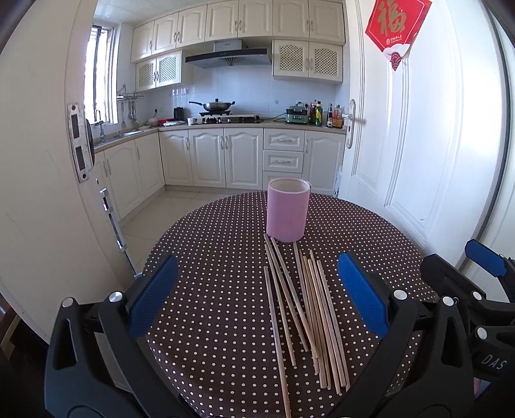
Applying a synthetic depth-of-field filter focused right near the lens, which would lose more detail, the pink cylindrical cup or the wok? Answer in JSON.
=> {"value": "the wok"}
If someone said the pink cylindrical cup is nearer the camera than the wok, would they be wrong or right? Answer in JSON.
=> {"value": "right"}
